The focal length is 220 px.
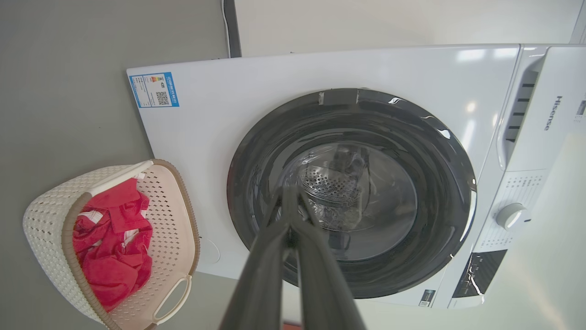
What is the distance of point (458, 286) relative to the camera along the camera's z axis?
21.73 inches

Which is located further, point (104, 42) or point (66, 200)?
point (104, 42)

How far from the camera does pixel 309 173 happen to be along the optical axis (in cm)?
49.4

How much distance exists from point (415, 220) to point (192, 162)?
0.492 metres

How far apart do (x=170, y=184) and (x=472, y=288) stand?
75.9 centimetres

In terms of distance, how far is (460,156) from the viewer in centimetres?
37.0

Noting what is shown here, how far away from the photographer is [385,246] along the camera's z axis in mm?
496

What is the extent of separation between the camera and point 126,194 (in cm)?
43.9

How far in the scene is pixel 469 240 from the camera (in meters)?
0.480

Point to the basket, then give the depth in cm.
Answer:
(46, 216), 28.6 cm

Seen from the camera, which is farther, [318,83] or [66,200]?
[318,83]

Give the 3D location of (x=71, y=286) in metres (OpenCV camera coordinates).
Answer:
(-0.309, 0.154, 0.301)

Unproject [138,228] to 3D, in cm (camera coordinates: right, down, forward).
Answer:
(-34.4, 11.5, 49.8)

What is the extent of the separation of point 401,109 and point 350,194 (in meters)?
0.206

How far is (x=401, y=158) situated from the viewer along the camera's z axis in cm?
40.2

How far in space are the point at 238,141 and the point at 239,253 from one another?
1.084 feet

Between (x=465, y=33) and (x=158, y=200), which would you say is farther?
(x=465, y=33)

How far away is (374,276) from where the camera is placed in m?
0.511
